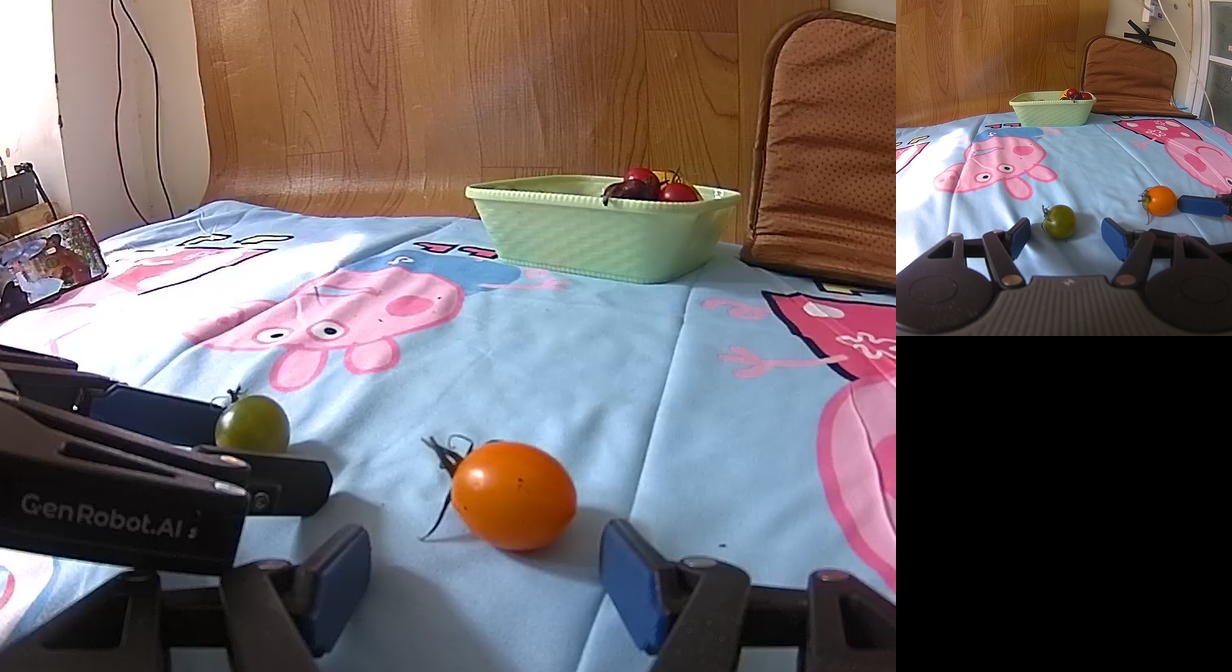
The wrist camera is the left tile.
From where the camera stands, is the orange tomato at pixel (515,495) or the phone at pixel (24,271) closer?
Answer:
The orange tomato
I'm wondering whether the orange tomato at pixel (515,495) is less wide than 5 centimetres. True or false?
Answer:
True
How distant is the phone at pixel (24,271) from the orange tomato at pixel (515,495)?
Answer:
0.506 metres
